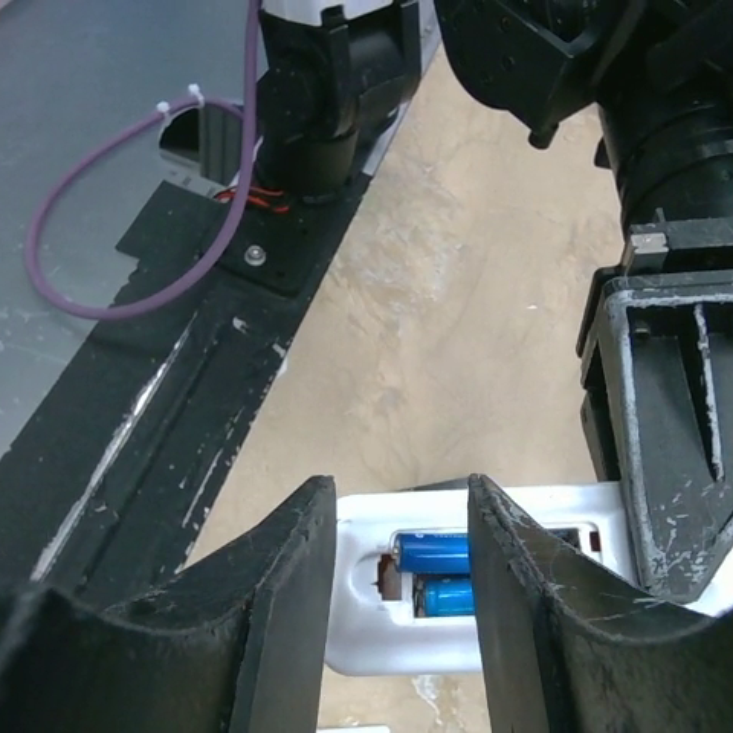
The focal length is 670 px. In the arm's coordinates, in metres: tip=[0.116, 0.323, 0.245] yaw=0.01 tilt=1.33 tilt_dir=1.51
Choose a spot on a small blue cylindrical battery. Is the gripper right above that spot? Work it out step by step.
Small blue cylindrical battery: pixel (428, 553)
Spot straight below the gripper: (370, 536)
Offset right in the image ≈ 0.014 m
Offset up in the image ≈ -0.005 m
Image right, in the arm's axes = (cos(yaw), sin(yaw)) = (cos(0.01), sin(0.01)) = (1.000, 0.010)
Image up, in the arm's axes = (-sin(yaw), cos(yaw)) = (-0.010, 1.000)
Move = offset right · image right + offset up · image up = 0.014 · (1.000, 0.010) + (-0.005) · (-0.010, 1.000) = (0.014, -0.005) m
Goal = tip + move = (0.116, 0.323) + (0.014, -0.005) = (0.130, 0.318) m
Length of the move = √(0.014² + (-0.005)²) = 0.015 m
Lined up (within 0.02 m)? 0.015 < 0.02, so yes
